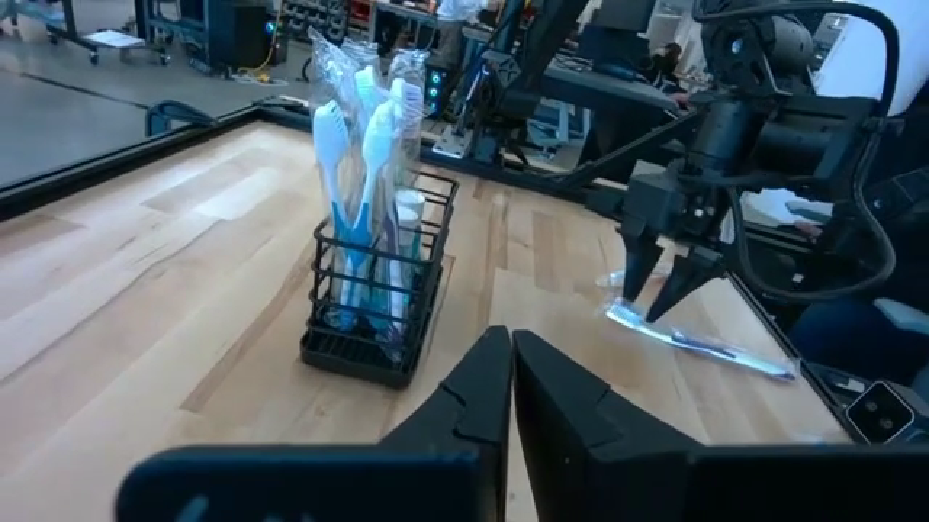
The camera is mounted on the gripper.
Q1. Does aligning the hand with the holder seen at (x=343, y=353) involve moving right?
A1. no

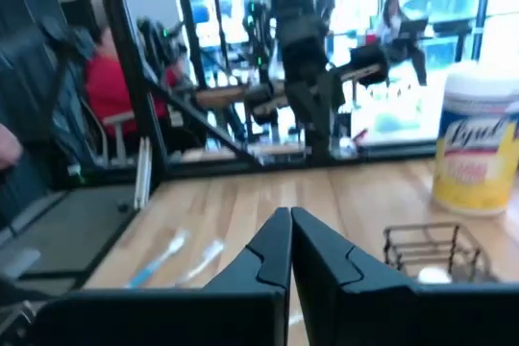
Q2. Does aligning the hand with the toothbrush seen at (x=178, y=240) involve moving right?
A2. no

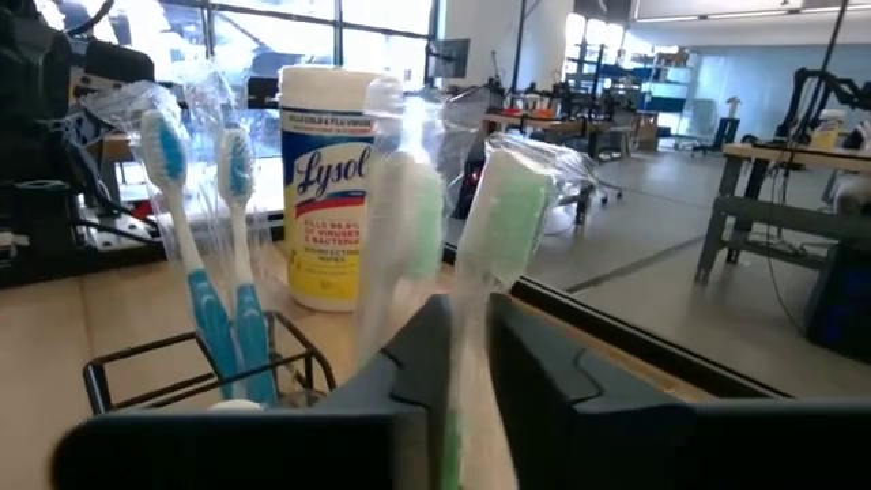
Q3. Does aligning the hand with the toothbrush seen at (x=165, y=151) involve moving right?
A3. no

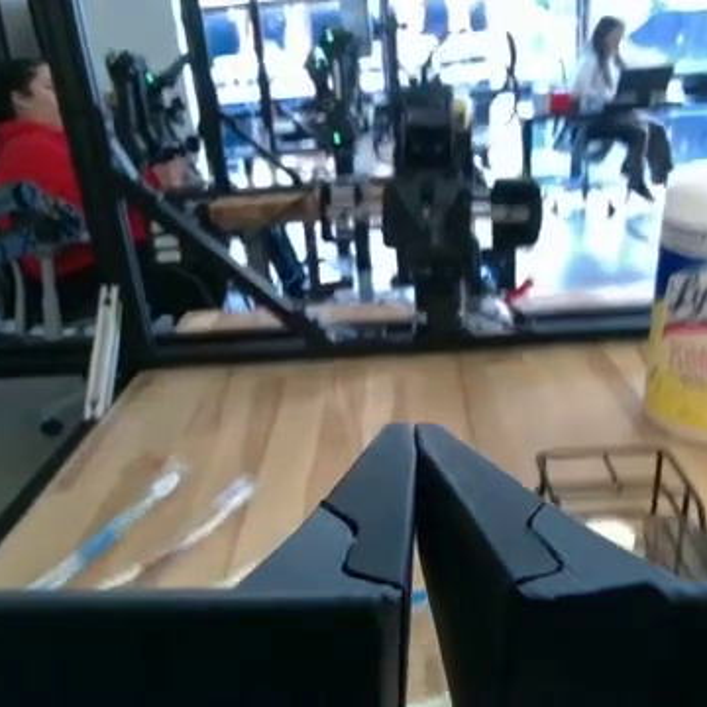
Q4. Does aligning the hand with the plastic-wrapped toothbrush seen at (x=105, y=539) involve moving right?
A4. no

